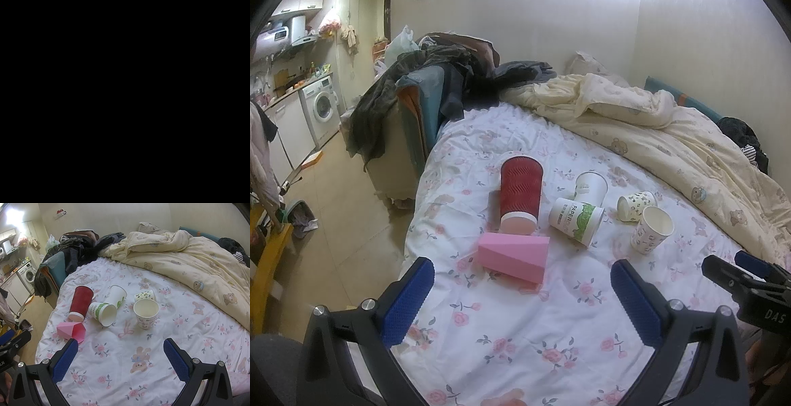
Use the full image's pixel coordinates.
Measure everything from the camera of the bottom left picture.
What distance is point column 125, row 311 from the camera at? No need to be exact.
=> 37 centimeters.
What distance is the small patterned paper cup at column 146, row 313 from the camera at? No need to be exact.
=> 28 centimeters.
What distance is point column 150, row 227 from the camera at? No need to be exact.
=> 125 centimeters.
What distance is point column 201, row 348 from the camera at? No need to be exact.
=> 21 centimeters.
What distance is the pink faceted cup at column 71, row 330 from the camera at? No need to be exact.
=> 27 centimeters.
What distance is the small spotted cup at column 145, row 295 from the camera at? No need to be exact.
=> 34 centimeters.
